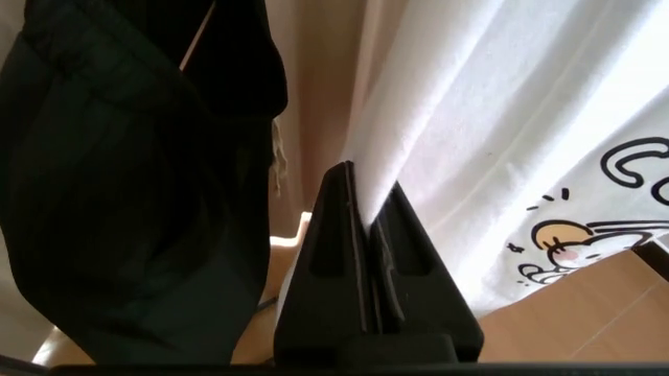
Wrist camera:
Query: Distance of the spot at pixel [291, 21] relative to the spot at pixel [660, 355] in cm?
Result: 152.6 centimetres
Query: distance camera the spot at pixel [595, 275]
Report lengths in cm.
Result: 127.0 centimetres
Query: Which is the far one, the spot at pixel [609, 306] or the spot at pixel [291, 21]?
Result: the spot at pixel [609, 306]
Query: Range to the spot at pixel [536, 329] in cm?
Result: 114.9 centimetres
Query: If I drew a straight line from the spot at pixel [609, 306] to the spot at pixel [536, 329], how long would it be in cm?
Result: 31.3 centimetres
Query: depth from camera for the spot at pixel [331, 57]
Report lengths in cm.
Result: 73.2 centimetres
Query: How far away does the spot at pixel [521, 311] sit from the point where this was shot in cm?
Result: 117.3 centimetres
